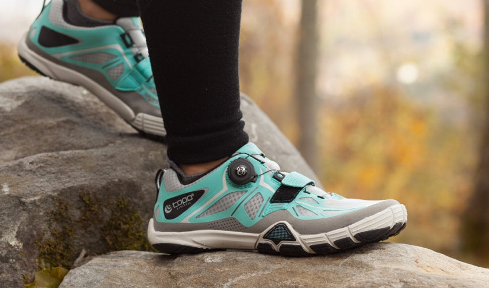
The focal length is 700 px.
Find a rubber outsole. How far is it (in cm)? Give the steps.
Pixel: (288, 237)
Edge pixels: (155, 248), (405, 225)
Span in the image = sqrt((405 - 155)^2 + (248 - 225)^2) = 251 px
Actual span ≈ 25.4 cm
Distance from the camera = focal length * actual span / span in the image = 700 * 25.4 / 251 = 70.8 cm
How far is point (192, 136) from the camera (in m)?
0.725
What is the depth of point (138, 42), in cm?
92.9
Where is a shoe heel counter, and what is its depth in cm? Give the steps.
Pixel: (158, 193)
Edge pixels: (156, 217), (160, 169)
Span in the image = sqrt((160 - 156)^2 + (217 - 169)^2) = 48 px
Actual span ≈ 5.5 cm
Distance from the camera = focal length * actual span / span in the image = 700 * 5.5 / 48 = 80.2 cm
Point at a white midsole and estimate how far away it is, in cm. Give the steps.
Pixel: (256, 238)
Edge pixels: (152, 243), (405, 220)
Span in the image = sqrt((405 - 152)^2 + (243 - 220)^2) = 254 px
Actual span ≈ 26.5 cm
Distance from the camera = focal length * actual span / span in the image = 700 * 26.5 / 254 = 73.0 cm
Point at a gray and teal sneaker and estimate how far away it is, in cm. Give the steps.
Pixel: (263, 212)
Edge pixels: (155, 205), (405, 221)
Span in the image = sqrt((405 - 155)^2 + (221 - 205)^2) = 251 px
Actual span ≈ 26.2 cm
Distance from the camera = focal length * actual span / span in the image = 700 * 26.2 / 251 = 73.1 cm
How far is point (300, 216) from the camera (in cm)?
71.5
